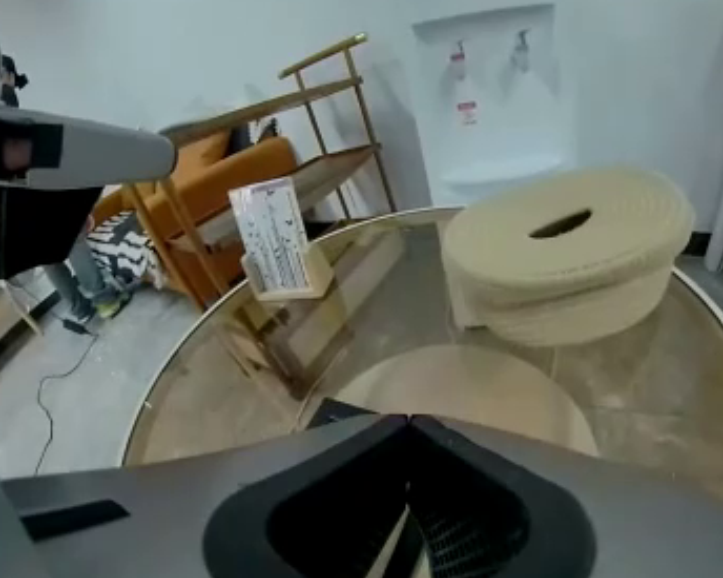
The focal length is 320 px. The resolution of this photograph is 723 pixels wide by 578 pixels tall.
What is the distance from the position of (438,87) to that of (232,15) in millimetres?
1113

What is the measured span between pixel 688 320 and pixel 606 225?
0.132 meters

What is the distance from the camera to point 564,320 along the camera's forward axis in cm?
20.0

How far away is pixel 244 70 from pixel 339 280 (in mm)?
1237

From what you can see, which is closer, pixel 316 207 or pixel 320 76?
pixel 320 76

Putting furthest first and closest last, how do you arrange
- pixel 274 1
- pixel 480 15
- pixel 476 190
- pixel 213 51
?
1. pixel 213 51
2. pixel 274 1
3. pixel 476 190
4. pixel 480 15

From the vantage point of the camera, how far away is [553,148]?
48.7cm

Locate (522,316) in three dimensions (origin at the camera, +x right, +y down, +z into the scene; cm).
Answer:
(11.2, 2.1, 20.6)

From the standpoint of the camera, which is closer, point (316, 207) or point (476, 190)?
point (476, 190)

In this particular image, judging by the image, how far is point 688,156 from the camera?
56.3cm

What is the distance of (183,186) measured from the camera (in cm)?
99.9

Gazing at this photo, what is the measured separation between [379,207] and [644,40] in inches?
40.67

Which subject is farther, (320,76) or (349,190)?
(349,190)

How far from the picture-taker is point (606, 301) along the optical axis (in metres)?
0.184

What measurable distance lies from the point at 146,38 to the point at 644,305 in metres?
2.241

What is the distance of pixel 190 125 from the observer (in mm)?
514

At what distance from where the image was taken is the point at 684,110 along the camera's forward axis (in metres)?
0.503

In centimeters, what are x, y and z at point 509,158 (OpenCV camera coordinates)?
(28.0, -24.8, 53.4)

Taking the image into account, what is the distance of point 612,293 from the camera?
0.178 m

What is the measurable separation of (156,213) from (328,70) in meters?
0.747

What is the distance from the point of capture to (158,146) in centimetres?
12.3

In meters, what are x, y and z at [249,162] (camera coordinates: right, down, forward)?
(-0.447, -0.481, 1.168)

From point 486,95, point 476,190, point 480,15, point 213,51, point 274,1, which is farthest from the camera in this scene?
point 213,51
